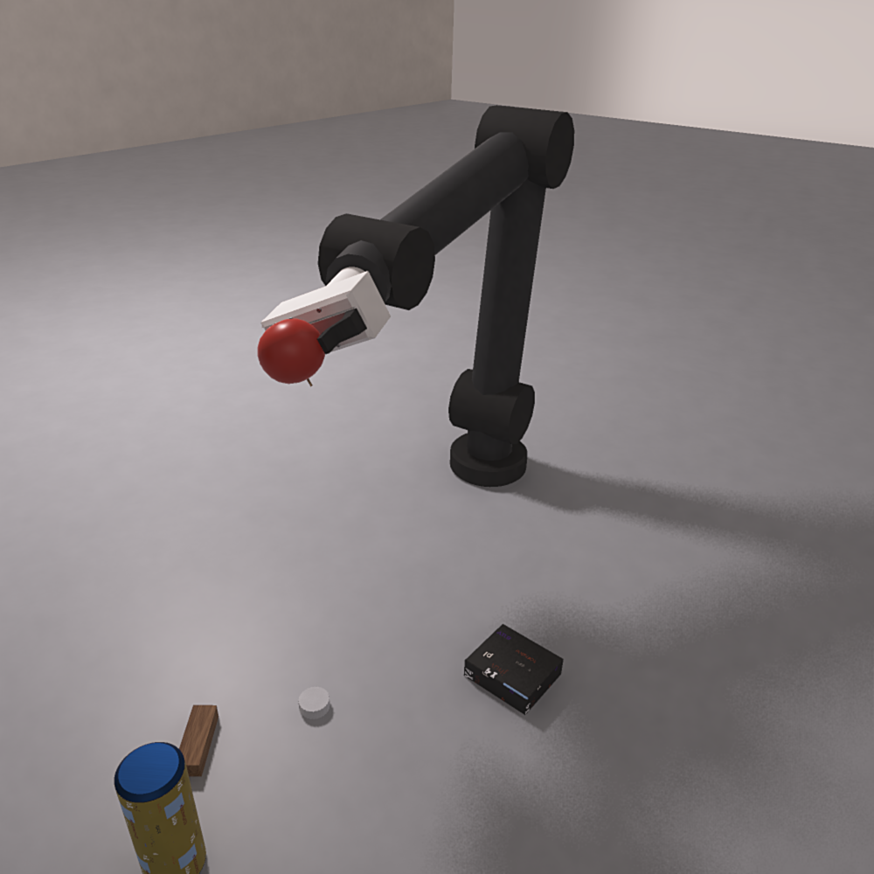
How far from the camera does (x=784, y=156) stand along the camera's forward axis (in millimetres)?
3691

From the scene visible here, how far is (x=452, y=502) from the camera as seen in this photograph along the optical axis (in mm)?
1127

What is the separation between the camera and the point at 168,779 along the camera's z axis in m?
0.58

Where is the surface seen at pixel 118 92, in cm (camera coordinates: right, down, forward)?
(-143.8, -155.6, 336.3)

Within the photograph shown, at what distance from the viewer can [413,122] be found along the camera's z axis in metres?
4.36

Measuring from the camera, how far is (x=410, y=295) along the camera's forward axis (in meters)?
0.87

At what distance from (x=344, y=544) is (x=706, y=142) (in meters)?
3.77

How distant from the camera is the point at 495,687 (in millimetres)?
812

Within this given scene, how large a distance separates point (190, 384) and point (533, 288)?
93.7cm

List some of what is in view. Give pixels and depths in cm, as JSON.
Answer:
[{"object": "can", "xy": [160, 810], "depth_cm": 57.7}, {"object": "block", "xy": [198, 738], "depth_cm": 74.4}]

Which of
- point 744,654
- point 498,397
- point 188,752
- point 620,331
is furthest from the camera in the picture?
point 620,331

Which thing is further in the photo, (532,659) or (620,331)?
(620,331)

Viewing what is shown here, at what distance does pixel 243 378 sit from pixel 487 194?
2.375ft

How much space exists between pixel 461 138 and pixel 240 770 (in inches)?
146.93

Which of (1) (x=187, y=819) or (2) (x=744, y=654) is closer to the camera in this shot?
(1) (x=187, y=819)

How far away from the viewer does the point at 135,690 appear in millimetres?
815

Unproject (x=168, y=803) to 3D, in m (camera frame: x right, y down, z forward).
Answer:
(-0.209, 0.285, 0.579)

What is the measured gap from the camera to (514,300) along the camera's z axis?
105.2cm
